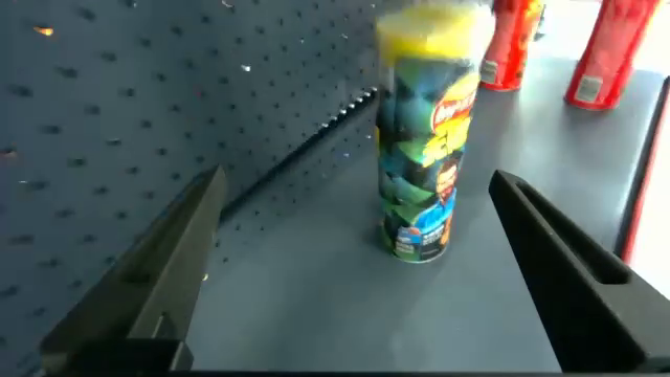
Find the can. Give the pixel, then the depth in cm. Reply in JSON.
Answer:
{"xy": [425, 147], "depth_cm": 21.6}

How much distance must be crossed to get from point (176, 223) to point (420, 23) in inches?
6.07

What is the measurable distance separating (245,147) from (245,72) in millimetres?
58

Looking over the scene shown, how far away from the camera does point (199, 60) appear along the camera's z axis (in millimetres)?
219

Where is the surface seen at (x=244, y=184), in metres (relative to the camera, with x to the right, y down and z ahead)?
(-0.077, -0.010, 0.289)

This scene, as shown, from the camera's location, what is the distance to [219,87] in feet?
0.782

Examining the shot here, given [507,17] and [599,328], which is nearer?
[599,328]

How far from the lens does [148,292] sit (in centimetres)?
7.4

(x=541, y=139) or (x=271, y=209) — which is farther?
(x=541, y=139)

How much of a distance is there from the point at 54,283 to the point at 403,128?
0.722ft

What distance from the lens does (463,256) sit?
0.305 m

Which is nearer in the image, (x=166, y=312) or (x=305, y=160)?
(x=166, y=312)

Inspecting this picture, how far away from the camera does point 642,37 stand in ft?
1.230

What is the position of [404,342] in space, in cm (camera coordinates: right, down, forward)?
(5.1, 10.8, 25.3)

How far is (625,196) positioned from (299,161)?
31.8 centimetres

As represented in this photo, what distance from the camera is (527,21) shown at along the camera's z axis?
40.6cm

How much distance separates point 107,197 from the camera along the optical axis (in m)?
0.200

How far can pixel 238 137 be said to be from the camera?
268 millimetres
